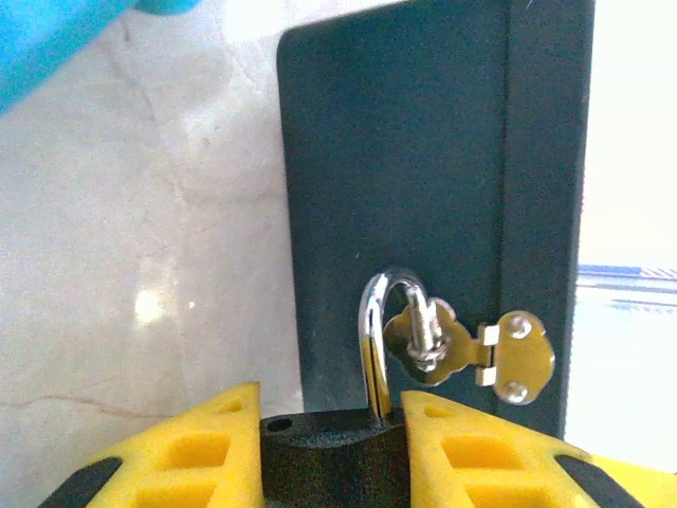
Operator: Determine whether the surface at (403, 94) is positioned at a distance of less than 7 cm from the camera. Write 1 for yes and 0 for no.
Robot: 0
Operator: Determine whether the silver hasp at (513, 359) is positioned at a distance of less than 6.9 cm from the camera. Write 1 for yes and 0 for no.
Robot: 0
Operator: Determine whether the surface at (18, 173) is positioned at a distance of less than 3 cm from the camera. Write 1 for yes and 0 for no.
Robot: 0
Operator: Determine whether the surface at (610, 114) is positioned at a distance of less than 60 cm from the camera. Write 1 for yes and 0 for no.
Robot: 1
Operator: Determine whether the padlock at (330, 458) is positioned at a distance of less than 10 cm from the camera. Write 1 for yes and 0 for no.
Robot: 1
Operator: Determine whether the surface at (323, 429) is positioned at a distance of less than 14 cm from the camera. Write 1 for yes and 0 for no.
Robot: 1
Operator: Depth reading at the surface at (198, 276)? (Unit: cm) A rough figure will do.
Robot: It's about 9 cm away.
